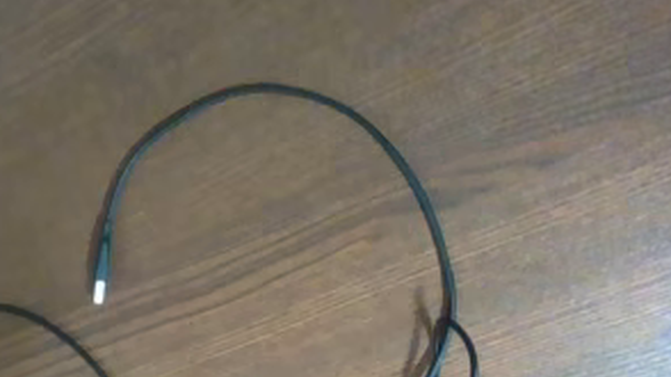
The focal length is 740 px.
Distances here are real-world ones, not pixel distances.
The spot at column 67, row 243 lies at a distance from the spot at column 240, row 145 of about 0.125 m.
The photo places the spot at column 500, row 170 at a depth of 0.412 m.
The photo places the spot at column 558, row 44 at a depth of 0.410 m.
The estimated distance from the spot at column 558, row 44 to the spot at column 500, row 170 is 0.067 m.
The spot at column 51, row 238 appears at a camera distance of 0.439 m.
